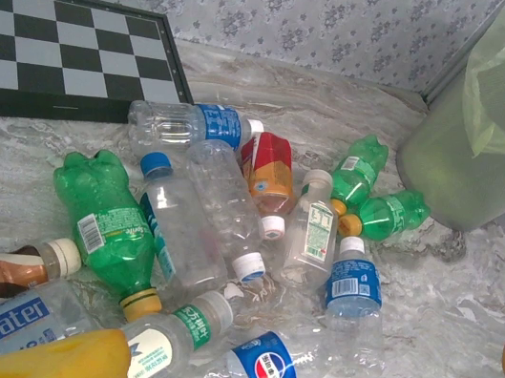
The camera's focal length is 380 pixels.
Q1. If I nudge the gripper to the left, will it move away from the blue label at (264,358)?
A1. No.

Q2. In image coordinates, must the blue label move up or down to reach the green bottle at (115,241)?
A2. up

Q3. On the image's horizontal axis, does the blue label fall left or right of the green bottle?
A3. right

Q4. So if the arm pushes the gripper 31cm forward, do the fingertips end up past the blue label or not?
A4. Yes.

